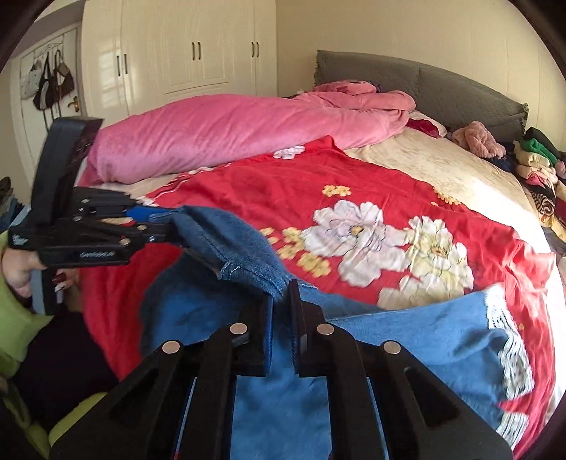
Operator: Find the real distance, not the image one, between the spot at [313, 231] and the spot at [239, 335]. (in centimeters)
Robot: about 25.9 cm
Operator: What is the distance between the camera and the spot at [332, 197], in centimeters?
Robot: about 36.3 cm
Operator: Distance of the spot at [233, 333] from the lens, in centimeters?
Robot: about 7.2 cm
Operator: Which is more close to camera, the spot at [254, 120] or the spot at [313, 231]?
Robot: the spot at [313, 231]
